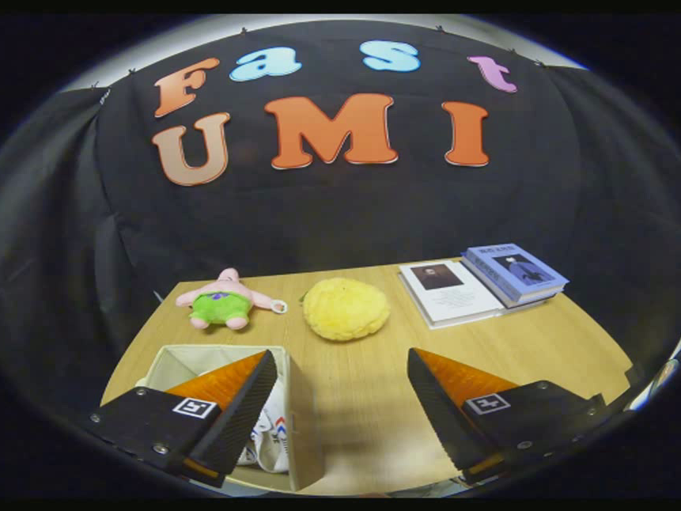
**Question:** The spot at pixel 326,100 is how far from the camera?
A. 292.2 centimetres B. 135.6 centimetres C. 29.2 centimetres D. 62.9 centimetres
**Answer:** D

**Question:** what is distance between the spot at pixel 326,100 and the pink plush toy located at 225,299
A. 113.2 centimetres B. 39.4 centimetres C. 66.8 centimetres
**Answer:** C

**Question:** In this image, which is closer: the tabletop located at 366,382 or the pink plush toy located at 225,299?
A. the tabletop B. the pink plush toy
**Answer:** A

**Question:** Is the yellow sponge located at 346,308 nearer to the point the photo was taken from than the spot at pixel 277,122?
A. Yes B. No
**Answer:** A

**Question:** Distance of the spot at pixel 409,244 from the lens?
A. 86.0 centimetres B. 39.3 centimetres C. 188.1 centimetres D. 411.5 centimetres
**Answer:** A

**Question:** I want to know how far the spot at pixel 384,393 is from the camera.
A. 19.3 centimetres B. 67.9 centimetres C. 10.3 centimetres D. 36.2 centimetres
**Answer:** D

